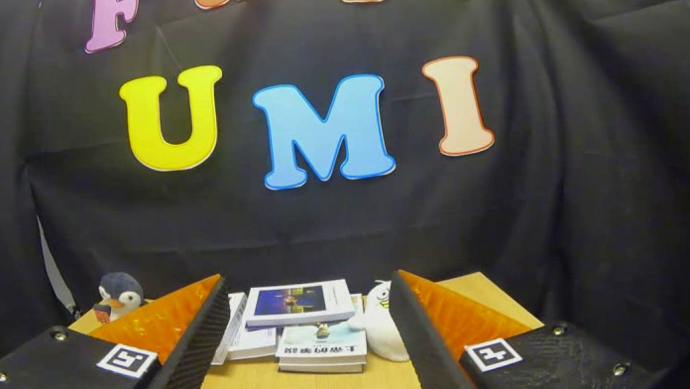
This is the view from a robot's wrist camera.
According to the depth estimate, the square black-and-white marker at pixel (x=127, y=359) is 7 cm from the camera.
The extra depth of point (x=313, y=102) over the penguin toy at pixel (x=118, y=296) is 32 cm.
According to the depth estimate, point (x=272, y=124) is 85 cm from the camera.
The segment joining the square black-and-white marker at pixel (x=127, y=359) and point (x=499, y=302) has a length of 80 cm.
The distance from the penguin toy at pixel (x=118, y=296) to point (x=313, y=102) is 74 cm.
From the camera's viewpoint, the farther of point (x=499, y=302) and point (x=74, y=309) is point (x=74, y=309).
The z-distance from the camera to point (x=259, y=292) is 73 cm.
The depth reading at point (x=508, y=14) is 82 cm.
